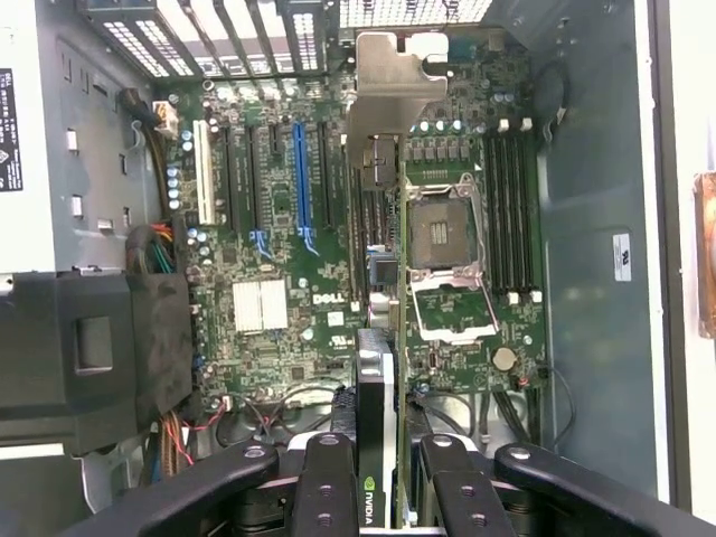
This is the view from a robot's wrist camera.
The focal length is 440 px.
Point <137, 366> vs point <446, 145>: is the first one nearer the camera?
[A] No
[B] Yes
[B] Yes
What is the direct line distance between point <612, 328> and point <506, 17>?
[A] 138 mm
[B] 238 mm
[B] 238 mm
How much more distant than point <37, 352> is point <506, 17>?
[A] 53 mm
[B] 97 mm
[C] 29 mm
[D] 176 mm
[B] 97 mm
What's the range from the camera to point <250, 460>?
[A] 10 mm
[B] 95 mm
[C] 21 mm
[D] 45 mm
[B] 95 mm
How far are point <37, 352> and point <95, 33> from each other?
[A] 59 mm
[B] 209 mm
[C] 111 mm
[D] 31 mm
[B] 209 mm
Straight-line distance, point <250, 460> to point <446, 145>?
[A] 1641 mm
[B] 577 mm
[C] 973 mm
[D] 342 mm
[D] 342 mm
